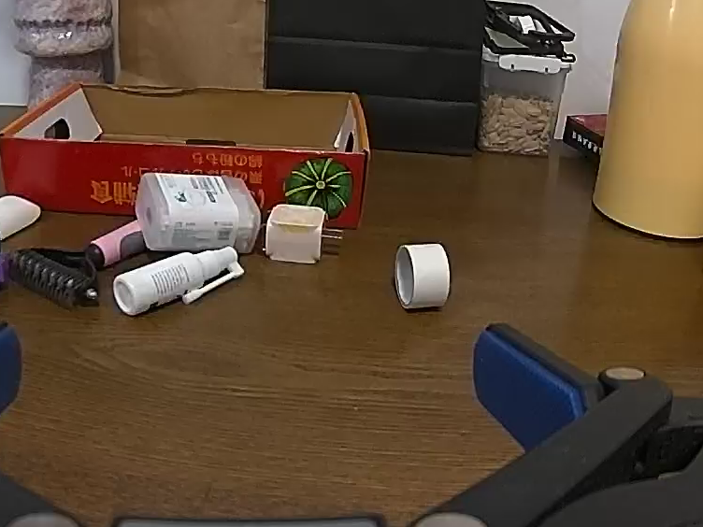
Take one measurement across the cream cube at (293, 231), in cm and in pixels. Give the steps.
Actual size ≈ 4.6 cm
Edge pixels: (291, 263), (296, 205)
Apparent size = √((296 − 291)² + (263 − 205)²) = 58 px
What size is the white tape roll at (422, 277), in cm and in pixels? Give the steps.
Actual size ≈ 4.7 cm
Edge pixels: (422, 243), (422, 310)
Apparent size = 310 − 243 = 67 px
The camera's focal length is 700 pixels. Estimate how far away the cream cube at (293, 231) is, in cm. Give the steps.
Distance = focal length × actual size / apparent size = 700 × 4.6 / 58 = 55.5 cm
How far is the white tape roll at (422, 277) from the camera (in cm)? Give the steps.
Distance = focal length × actual size / apparent size = 700 × 4.7 / 67 = 49.1 cm
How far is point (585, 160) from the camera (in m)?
0.806
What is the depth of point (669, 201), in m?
0.573
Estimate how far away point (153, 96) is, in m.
0.819
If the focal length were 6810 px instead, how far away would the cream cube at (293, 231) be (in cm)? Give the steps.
Distance = focal length × actual size / apparent size = 6810 × 4.6 / 58 = 540.1 cm
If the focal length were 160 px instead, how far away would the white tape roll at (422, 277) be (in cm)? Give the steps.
Distance = focal length × actual size / apparent size = 160 × 4.7 / 67 = 11.2 cm
